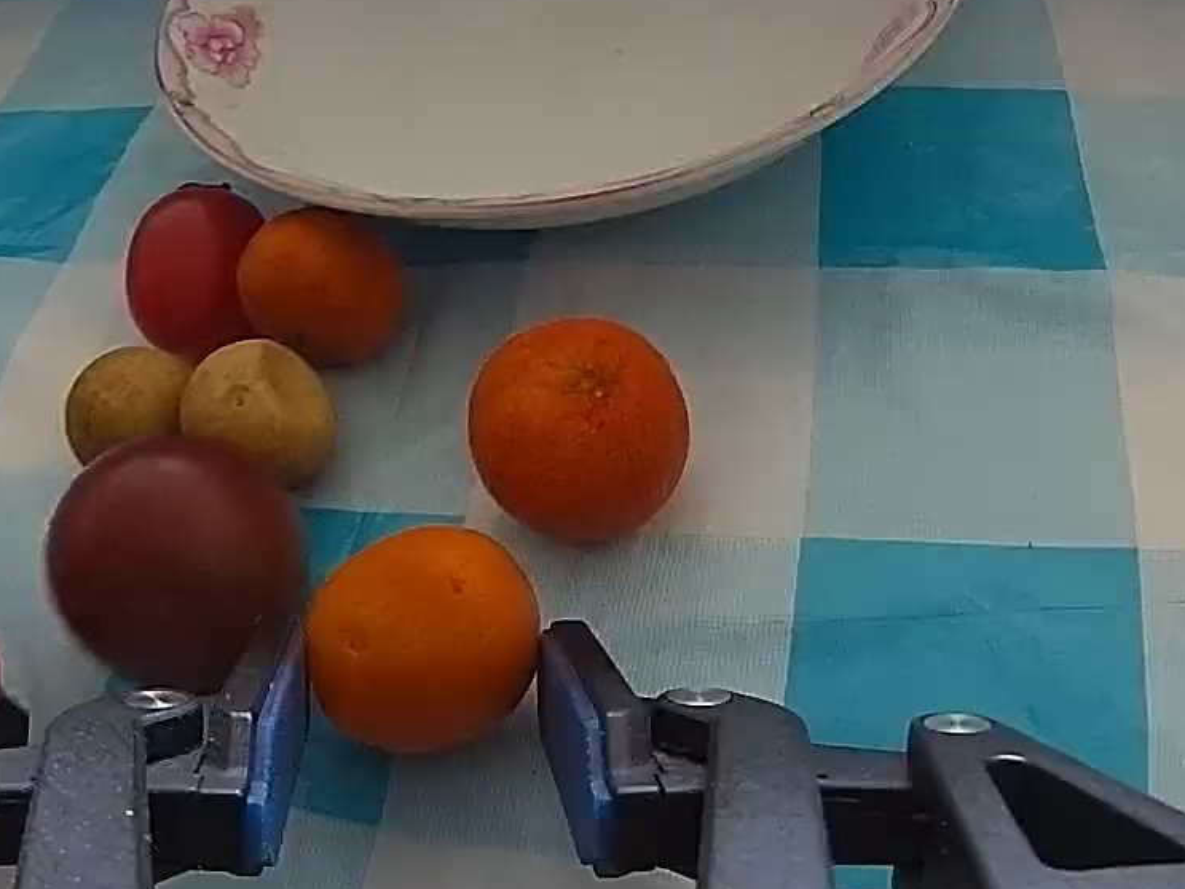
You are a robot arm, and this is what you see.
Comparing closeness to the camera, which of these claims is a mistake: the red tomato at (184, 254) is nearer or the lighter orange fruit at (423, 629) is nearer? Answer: the red tomato is nearer
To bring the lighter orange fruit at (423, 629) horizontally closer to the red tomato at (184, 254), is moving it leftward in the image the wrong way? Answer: no
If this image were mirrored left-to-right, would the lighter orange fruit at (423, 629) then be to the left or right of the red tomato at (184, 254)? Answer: left
